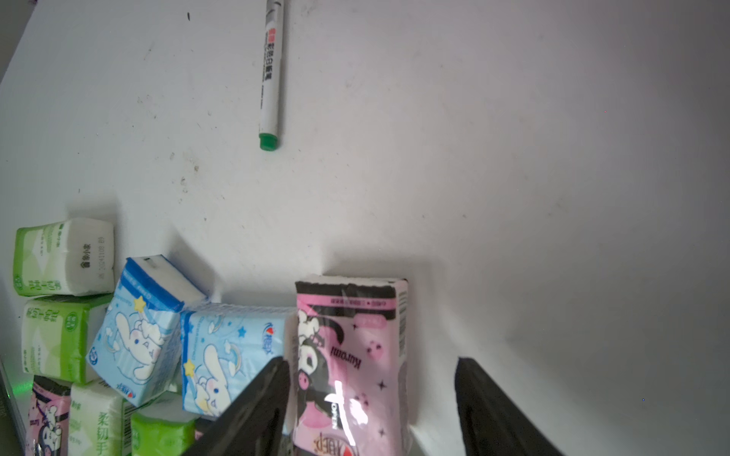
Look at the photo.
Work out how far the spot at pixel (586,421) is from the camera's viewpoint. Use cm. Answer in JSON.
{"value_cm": 10.7}
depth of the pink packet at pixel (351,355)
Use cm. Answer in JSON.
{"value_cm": 10.7}
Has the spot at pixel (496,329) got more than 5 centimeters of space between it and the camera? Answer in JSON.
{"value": true}
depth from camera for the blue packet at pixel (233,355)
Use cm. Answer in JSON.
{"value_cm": 13.3}
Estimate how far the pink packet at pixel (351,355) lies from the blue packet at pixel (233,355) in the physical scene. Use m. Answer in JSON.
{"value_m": 0.070}
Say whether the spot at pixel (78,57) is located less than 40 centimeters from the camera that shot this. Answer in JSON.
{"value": true}
